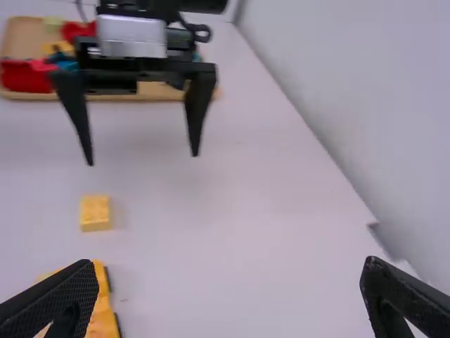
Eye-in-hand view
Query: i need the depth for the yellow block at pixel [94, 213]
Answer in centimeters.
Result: Roughly 31.4 cm.
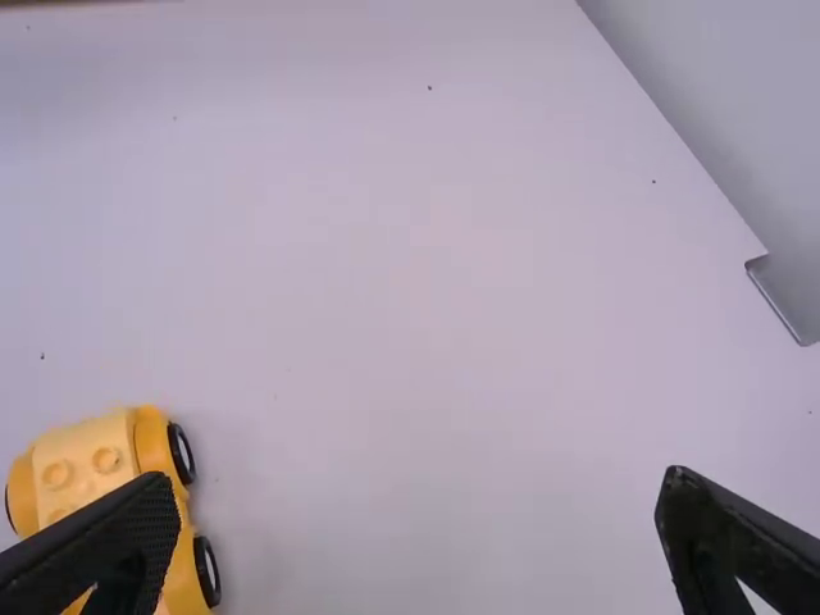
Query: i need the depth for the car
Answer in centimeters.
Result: Roughly 17.9 cm.
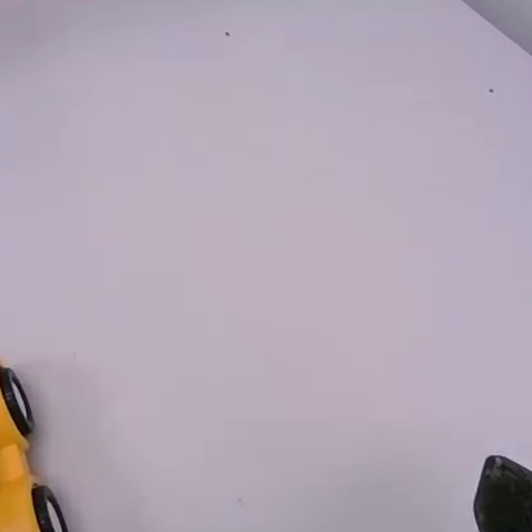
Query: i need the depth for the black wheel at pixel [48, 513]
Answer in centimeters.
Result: Roughly 16.9 cm.
